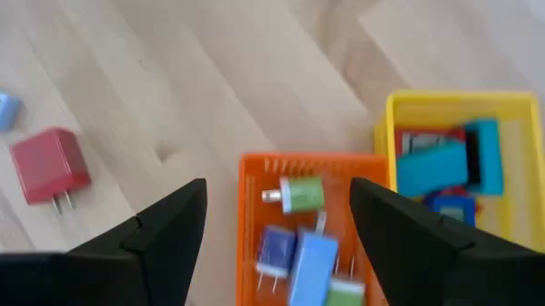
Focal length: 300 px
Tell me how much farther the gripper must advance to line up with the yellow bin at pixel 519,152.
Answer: 11 centimetres or so.
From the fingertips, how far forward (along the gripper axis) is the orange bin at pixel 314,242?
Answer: Estimated 8 centimetres.
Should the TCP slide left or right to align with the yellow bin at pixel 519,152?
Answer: Should be right.
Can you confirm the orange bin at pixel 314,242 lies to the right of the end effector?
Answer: yes
